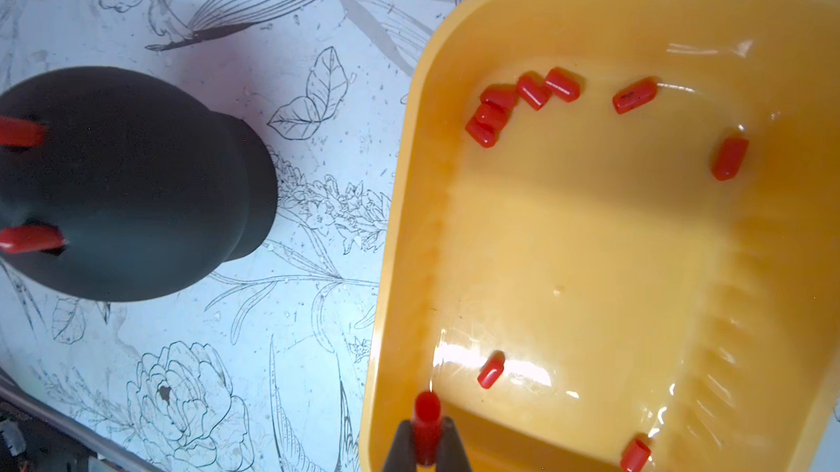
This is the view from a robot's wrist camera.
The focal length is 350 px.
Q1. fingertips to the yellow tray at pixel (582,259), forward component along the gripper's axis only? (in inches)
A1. 4 in

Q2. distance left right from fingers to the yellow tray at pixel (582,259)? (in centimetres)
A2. right by 9 cm

